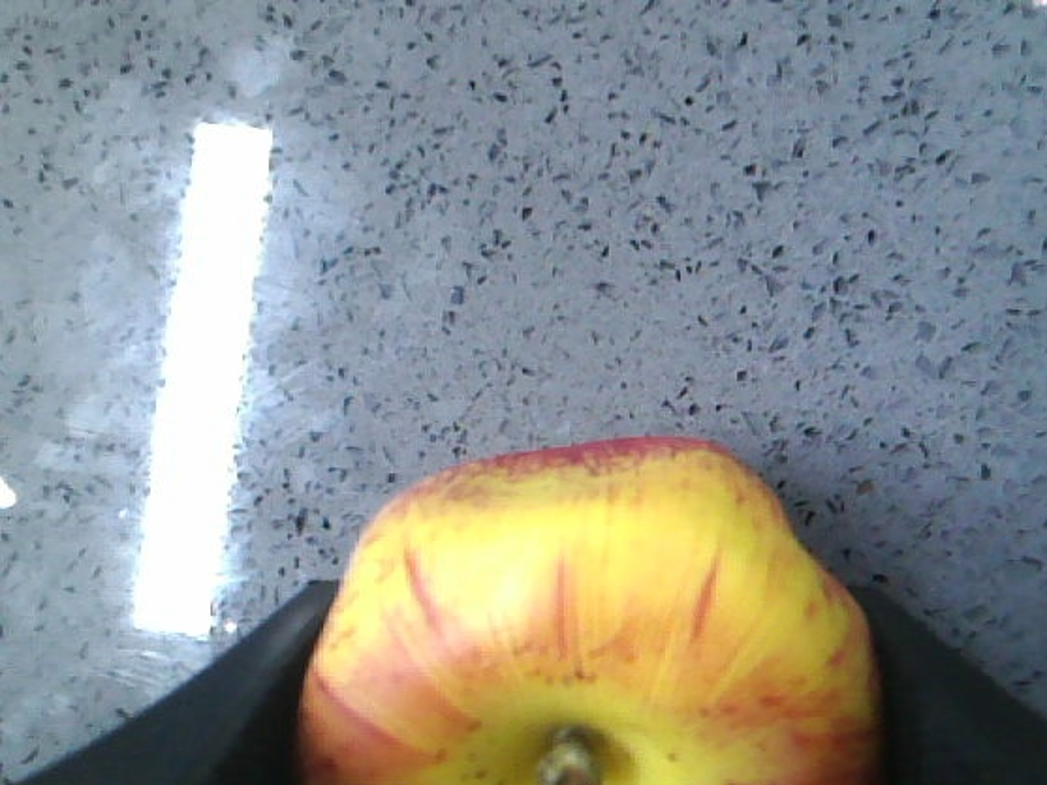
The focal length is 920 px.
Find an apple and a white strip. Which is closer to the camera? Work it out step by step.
Apple: pixel (589, 686), depth: about 8.7 cm
White strip: pixel (196, 423), depth: about 16.8 cm
Comparison: 8.7 < 16.8
Answer: apple
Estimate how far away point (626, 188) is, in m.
0.17
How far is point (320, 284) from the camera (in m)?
0.17
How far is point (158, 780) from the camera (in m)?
0.07
